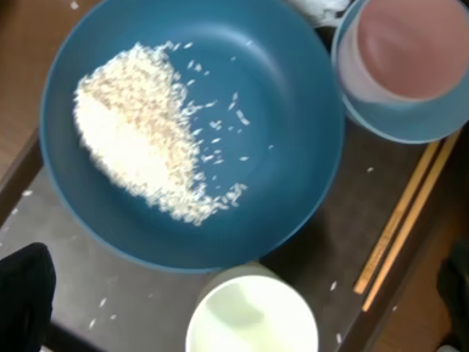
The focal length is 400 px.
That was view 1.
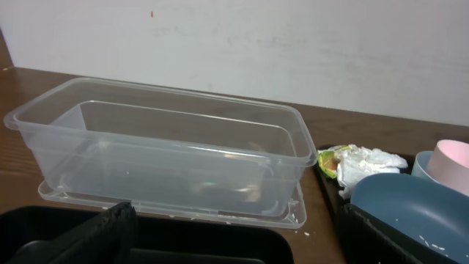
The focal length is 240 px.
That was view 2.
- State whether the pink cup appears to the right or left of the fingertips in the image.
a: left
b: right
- b: right
